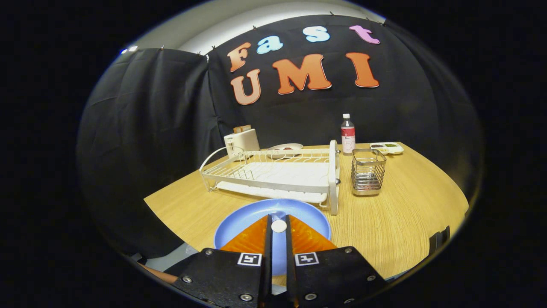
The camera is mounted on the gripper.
What depth would a depth sensor at the camera report for the surface at (217, 127), in centimeters? Use a full sentence.
The z-distance from the camera to the surface at (217, 127) is 110.6 centimetres.
How far apart, point to point, are the surface at (348, 179) and the white rack located at (273, 175), in centimeters? Use a full sentence.
Going straight from the surface at (348, 179) to the white rack located at (273, 175) covers 23.8 centimetres.
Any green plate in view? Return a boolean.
false
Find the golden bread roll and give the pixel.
I can't answer that: there isn't a golden bread roll in the photo.
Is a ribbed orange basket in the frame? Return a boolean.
false
Could you estimate how far the surface at (262, 122) is from the camera, in centimeters? Use a full sentence.
The depth of the surface at (262, 122) is 95.5 centimetres.
